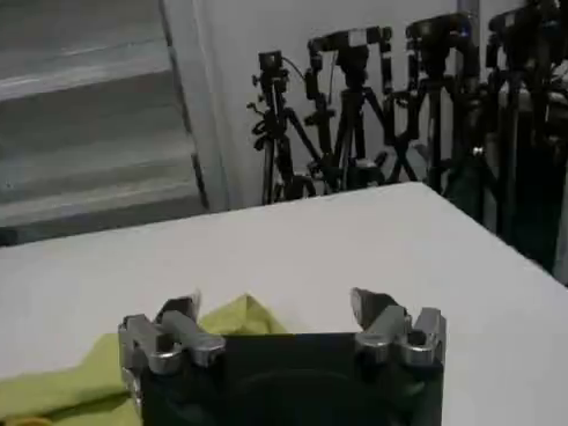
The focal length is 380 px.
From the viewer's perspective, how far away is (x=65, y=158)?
1473 millimetres

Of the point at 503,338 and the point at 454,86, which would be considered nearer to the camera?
the point at 503,338

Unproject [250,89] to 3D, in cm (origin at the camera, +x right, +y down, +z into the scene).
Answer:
(-14.2, -51.5, 161.1)

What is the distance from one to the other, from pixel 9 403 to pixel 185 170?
1038mm

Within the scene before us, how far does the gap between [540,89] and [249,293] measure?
3.787 feet

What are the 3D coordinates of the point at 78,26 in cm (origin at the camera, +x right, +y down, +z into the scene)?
(-74.8, -67.7, 136.2)

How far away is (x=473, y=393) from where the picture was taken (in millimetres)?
282

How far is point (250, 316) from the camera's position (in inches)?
14.55

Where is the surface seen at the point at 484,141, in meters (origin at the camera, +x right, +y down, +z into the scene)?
(0.612, -0.217, 1.196)

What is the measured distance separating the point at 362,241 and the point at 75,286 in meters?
0.405

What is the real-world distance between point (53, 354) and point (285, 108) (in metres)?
0.952

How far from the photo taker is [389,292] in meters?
0.411

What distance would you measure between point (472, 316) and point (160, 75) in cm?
136.3

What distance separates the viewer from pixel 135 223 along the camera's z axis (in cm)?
152.3

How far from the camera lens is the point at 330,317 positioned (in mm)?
387

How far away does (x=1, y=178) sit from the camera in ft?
4.851

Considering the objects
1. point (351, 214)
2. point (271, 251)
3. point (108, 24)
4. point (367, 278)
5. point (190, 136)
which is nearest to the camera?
point (367, 278)

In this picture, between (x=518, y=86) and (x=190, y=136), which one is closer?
(x=190, y=136)

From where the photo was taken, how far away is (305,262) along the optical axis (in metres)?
0.498

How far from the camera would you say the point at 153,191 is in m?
1.142

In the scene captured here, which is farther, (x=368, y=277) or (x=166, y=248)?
(x=166, y=248)

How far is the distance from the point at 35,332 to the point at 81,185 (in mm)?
1029

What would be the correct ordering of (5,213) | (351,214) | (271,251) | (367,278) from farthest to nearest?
1. (5,213)
2. (351,214)
3. (271,251)
4. (367,278)
